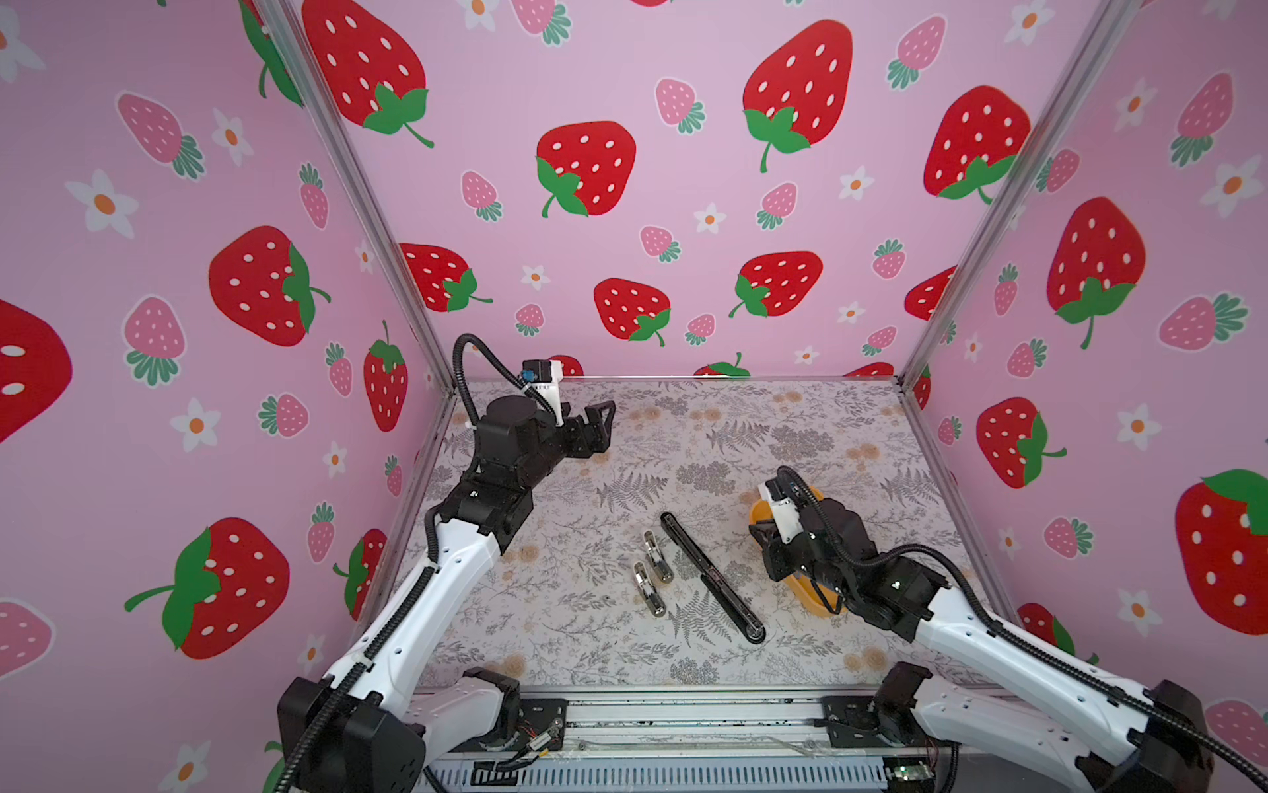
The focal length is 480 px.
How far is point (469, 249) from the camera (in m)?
0.996
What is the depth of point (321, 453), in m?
0.815
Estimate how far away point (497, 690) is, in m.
0.641
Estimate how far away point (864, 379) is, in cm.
127.3
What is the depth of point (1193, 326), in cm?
59.9
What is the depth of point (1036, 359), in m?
0.856
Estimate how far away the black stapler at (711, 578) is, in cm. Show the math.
Edges: (663, 515), (759, 642)
Actual size ≈ 28.5 cm
Size in pixels = √((759 − 663)² + (642 − 515)²) = 159 px
Depth = focal length × actual size ÷ size in pixels = 480 × 28.5 ÷ 159 = 86.0 cm
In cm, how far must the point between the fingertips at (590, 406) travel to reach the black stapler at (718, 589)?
40.9
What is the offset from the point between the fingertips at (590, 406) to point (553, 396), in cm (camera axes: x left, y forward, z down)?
3.6, -10.0, -0.8
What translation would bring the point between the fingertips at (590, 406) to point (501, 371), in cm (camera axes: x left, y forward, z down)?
9.3, -14.5, -3.7
